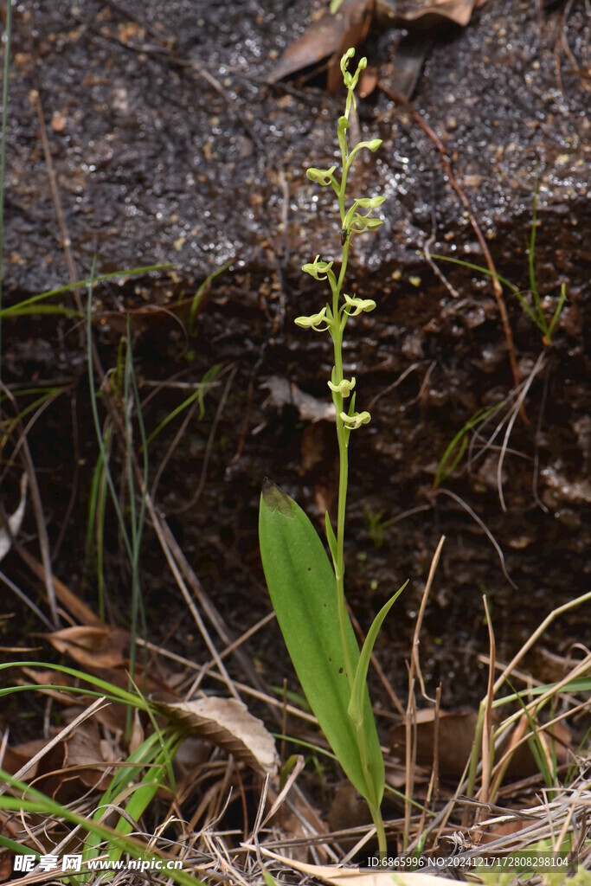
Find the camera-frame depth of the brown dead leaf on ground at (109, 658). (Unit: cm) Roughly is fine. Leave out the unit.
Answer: 32
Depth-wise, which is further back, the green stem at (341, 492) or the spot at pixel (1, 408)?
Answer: spot at pixel (1, 408)
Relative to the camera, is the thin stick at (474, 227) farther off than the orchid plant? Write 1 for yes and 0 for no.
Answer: 1
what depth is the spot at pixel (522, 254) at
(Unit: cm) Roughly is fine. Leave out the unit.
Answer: 31
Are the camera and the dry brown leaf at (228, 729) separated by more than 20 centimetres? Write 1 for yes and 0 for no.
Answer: 1
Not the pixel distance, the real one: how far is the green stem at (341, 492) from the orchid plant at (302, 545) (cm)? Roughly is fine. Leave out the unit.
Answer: 2
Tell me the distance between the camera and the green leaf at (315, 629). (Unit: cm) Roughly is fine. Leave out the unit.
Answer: 24
